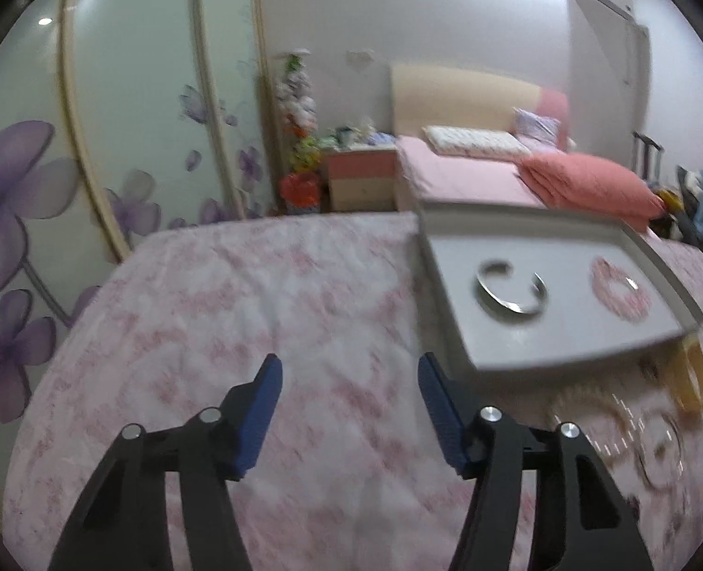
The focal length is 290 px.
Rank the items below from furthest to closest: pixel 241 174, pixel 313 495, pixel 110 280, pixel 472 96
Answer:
pixel 472 96
pixel 241 174
pixel 110 280
pixel 313 495

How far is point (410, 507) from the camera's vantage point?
0.109 m

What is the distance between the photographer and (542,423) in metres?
0.133

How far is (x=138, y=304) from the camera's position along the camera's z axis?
24.1cm

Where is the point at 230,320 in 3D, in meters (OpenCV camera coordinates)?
(-0.099, 0.028, 0.220)

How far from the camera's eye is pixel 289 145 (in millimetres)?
1844

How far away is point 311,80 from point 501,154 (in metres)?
1.373

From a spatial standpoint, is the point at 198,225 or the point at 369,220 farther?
the point at 198,225

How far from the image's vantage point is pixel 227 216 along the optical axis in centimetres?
134.1

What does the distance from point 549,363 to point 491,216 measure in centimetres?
20.5

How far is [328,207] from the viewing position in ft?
6.482

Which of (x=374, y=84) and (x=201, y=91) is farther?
(x=374, y=84)

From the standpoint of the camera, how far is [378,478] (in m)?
0.124

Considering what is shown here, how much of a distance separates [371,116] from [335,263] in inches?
76.62

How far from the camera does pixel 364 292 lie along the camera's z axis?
0.235 meters

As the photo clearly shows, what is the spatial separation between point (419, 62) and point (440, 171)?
101.3cm

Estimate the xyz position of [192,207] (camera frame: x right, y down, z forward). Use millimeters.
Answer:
(-660, -324, 1027)

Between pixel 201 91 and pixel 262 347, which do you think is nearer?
pixel 262 347

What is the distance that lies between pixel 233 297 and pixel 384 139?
181.5cm

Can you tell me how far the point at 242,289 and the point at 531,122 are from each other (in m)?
2.257

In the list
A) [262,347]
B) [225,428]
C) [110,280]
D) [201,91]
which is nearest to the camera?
[225,428]

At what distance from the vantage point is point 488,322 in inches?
7.78

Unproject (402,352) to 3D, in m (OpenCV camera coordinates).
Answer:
(0.034, 0.045, 0.187)
